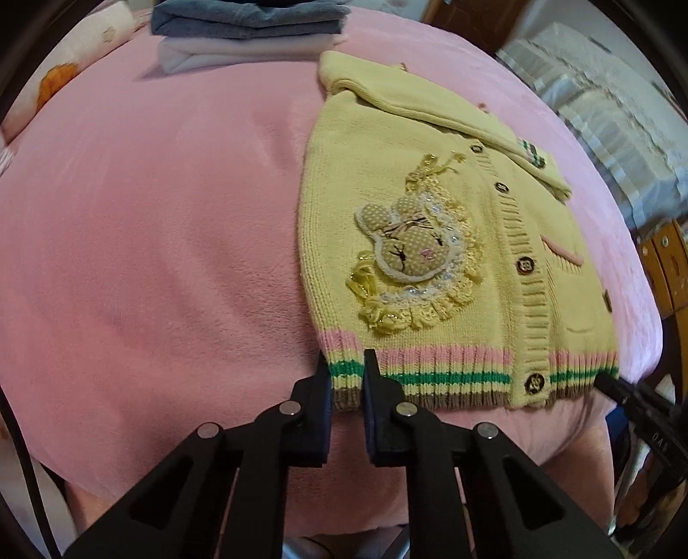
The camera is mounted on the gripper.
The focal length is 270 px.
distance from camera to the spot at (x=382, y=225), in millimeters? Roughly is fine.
143 mm

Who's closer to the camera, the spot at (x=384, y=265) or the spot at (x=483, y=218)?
the spot at (x=384, y=265)

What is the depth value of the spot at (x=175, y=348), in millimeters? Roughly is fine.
103 mm

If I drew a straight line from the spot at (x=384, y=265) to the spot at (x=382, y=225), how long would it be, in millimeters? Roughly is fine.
26 mm

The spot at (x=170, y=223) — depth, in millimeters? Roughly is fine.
124 mm

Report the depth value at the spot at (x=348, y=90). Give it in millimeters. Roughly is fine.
182 mm

